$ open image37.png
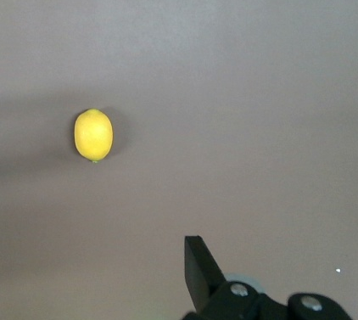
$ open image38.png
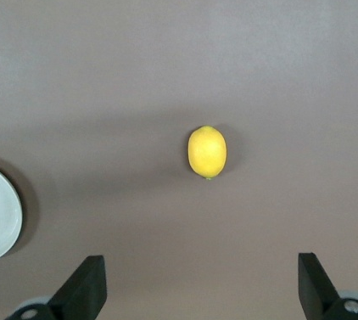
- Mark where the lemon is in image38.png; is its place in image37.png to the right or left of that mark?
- Left
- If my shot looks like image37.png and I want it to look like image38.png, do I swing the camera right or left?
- Left
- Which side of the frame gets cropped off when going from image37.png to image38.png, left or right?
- Right
